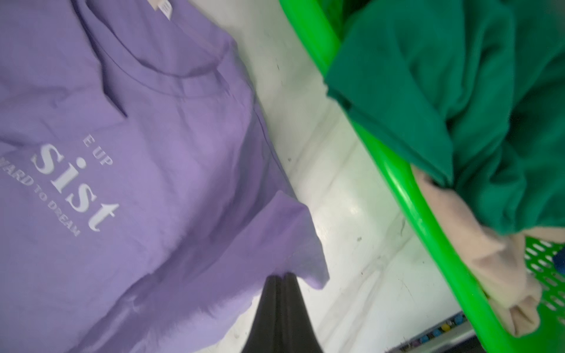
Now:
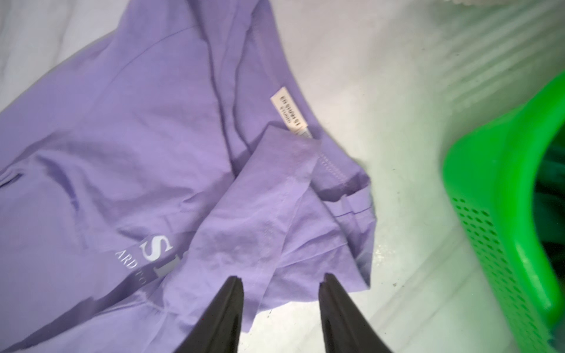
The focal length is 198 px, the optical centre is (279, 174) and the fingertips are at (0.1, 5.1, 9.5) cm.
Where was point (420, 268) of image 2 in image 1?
[311, 138]
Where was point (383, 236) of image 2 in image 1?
[270, 111]
